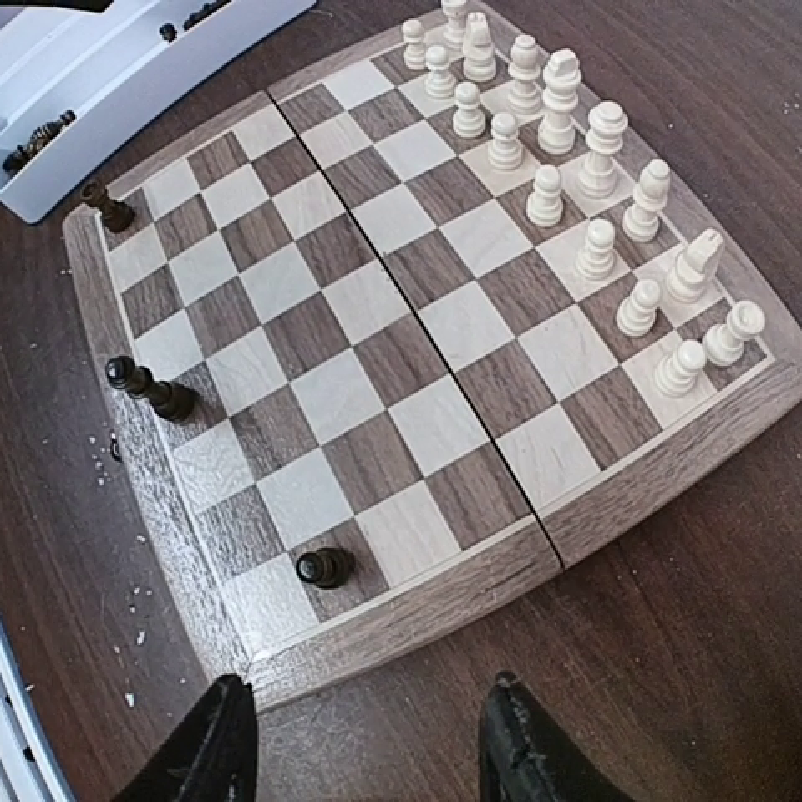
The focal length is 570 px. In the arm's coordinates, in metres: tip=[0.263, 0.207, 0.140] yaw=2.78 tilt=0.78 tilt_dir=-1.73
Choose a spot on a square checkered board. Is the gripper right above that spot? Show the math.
Square checkered board: at (560, 388)
Spot straight below the gripper: (422, 647)
Gap right in the picture ≈ 0.056 m
Gap up in the picture ≈ 0.093 m
Picture right, in the arm's axes = (cos(yaw), sin(yaw)) = (cos(2.78), sin(2.78)) = (-0.935, 0.354)
Picture up, in the arm's axes = (-sin(yaw), cos(yaw)) = (-0.354, -0.935)
Move = gap right × picture right + gap up × picture up = 0.056 × (-0.935, 0.354) + 0.093 × (-0.354, -0.935) = (-0.085, -0.067) m
New position = tip + move = (0.263, 0.207) + (-0.085, -0.067) = (0.178, 0.140) m
Distance to move = √((-0.085)² + (-0.067)²) = 0.108 m
Lined up (within 0.02 m)? 0.108 ≥ 0.02, so no
